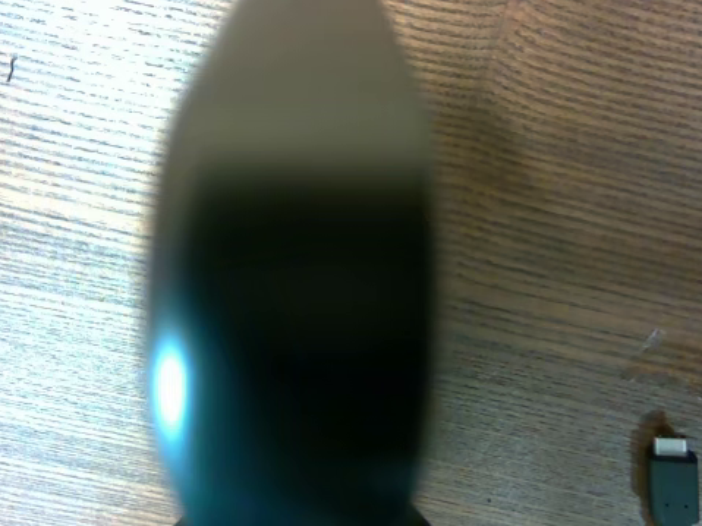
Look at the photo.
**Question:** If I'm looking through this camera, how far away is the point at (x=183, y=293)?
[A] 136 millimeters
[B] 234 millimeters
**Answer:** A

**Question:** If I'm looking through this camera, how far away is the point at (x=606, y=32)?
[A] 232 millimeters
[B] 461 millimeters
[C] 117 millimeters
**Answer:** C

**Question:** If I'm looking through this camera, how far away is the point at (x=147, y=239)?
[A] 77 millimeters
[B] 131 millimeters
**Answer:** B

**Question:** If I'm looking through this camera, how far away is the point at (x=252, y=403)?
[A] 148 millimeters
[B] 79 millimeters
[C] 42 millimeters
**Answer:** A

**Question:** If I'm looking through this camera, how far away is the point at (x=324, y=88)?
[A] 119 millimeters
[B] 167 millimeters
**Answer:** A

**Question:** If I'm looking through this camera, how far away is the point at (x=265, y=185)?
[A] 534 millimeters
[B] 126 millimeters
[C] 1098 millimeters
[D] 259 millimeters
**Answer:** B

